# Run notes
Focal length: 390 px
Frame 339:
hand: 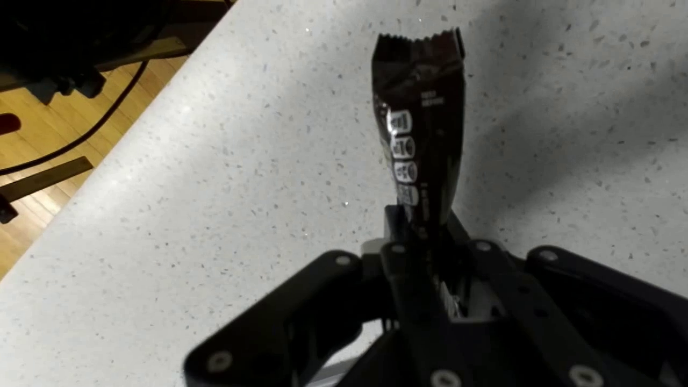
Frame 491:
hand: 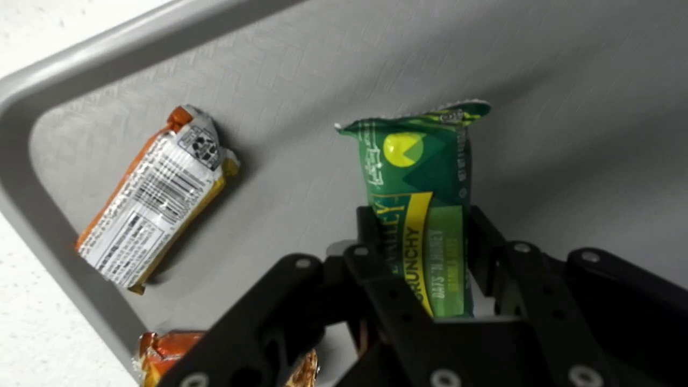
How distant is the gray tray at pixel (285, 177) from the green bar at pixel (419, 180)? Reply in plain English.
The distance of the green bar at pixel (419, 180) from the gray tray at pixel (285, 177) is about 99mm.
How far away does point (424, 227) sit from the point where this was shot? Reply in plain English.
The depth at point (424, 227) is 154mm.
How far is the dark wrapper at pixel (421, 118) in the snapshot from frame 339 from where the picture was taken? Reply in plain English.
The z-distance from the camera to the dark wrapper at pixel (421, 118) in the snapshot from frame 339 is 122mm.
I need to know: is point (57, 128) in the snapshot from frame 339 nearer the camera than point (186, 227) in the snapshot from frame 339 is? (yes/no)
no
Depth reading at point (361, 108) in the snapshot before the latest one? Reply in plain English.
Relative to the camera, point (361, 108) in the snapshot before the latest one sits at a depth of 192mm.
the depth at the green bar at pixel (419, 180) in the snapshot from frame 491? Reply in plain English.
The distance from the camera to the green bar at pixel (419, 180) in the snapshot from frame 491 is 150mm.
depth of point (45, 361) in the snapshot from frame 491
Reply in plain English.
Measured from the camera, point (45, 361) in the snapshot from frame 491 is 302mm away.
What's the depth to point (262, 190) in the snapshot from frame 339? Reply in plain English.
The z-distance from the camera to point (262, 190) in the snapshot from frame 339 is 219mm.
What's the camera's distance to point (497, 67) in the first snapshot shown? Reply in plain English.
The photo places point (497, 67) in the first snapshot shown at a depth of 175mm.
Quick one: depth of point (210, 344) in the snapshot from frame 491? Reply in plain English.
Along the camera's viewing axis, point (210, 344) in the snapshot from frame 491 is 87mm out.
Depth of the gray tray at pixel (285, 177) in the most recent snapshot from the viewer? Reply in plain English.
The camera sees the gray tray at pixel (285, 177) in the most recent snapshot at a depth of 226mm.
